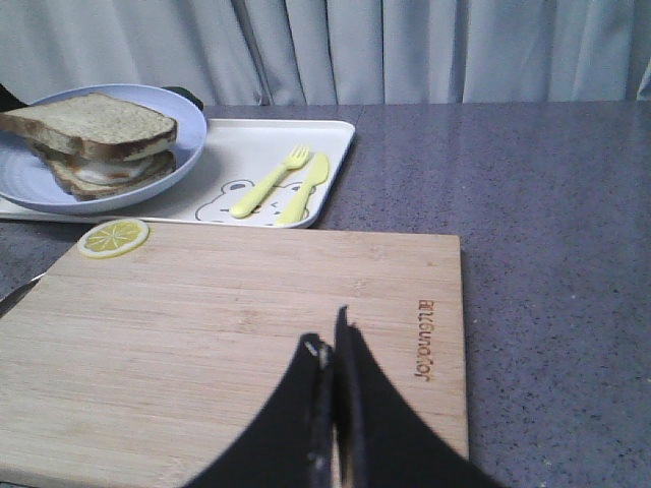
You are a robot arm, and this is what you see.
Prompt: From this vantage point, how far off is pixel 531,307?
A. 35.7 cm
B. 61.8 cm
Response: A

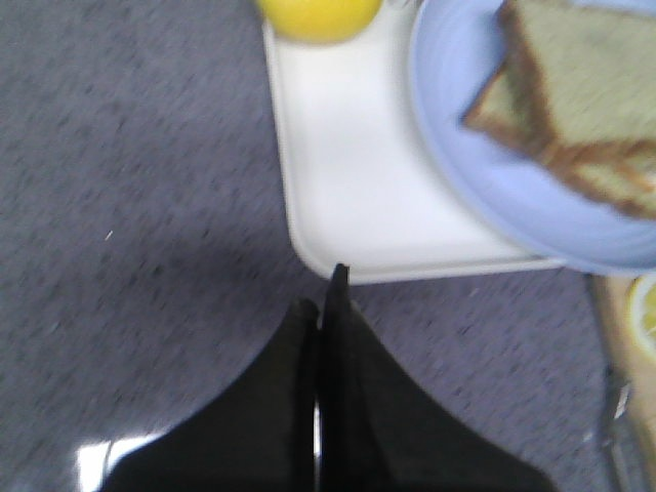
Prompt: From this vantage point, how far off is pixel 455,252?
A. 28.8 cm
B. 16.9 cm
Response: A

